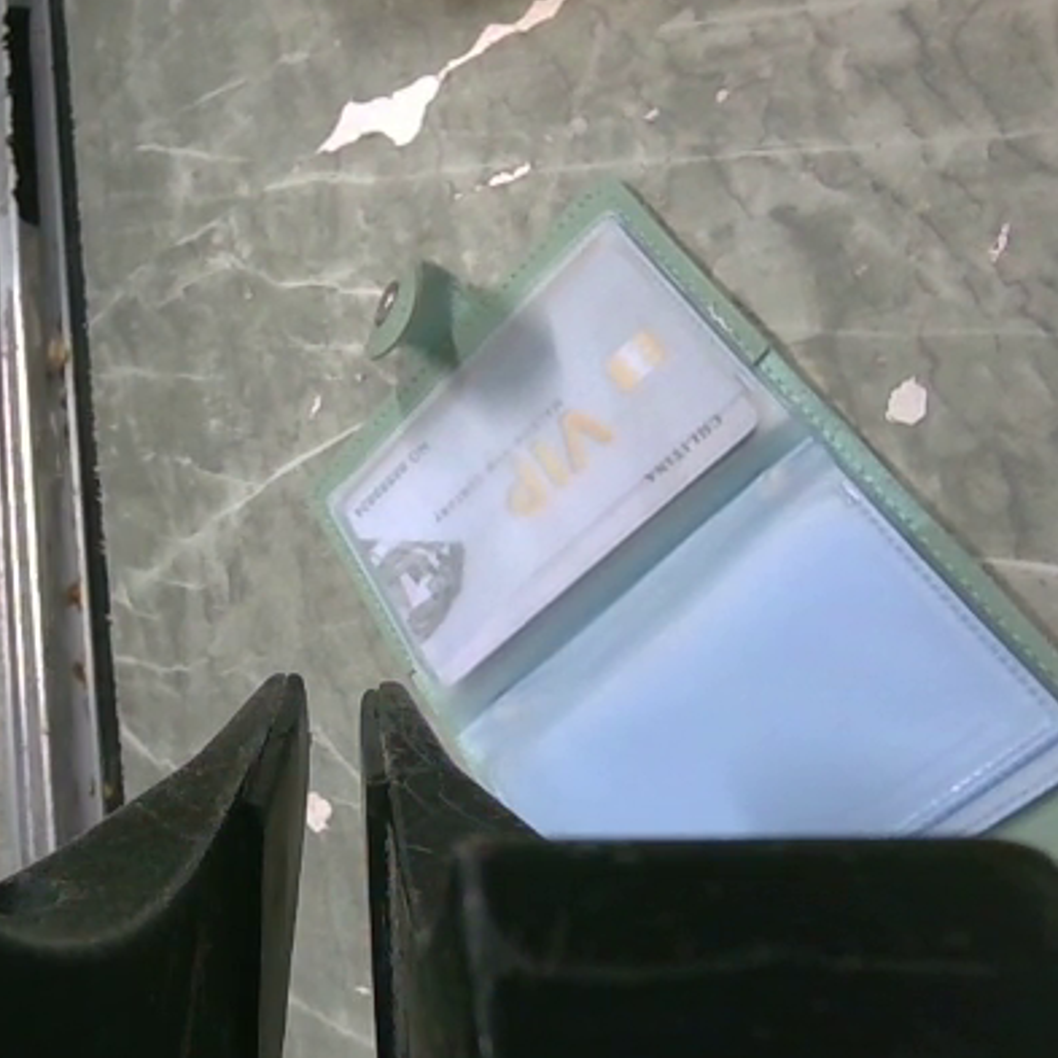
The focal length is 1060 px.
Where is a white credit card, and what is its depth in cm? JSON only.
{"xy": [607, 394], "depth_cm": 21.4}
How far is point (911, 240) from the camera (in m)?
0.189
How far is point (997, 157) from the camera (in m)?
0.182
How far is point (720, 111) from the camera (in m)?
0.214
